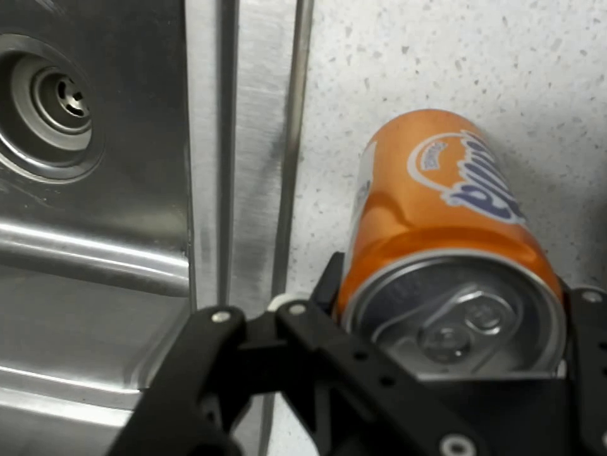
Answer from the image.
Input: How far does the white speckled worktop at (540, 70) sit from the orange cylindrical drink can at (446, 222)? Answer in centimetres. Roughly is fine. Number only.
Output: 10
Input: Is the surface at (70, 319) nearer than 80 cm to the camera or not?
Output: Yep
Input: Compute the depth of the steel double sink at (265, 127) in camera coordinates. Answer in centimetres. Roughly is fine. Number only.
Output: 20
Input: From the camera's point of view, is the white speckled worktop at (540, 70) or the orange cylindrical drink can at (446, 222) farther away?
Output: white speckled worktop
